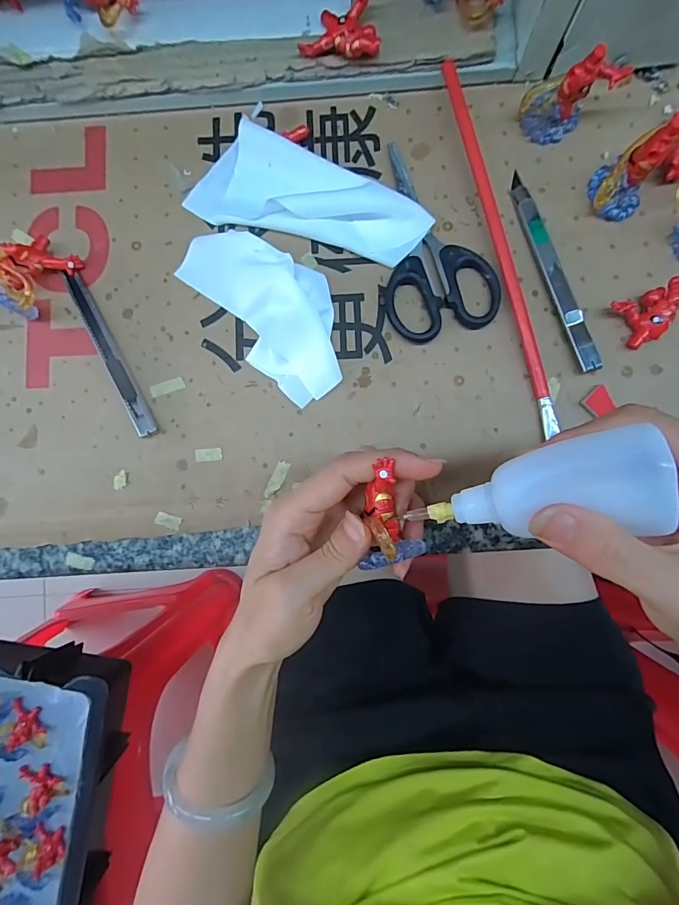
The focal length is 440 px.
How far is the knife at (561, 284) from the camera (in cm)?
26.4
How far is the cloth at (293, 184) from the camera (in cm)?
27.1
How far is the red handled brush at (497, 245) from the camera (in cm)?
26.5
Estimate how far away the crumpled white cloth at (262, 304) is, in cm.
25.9
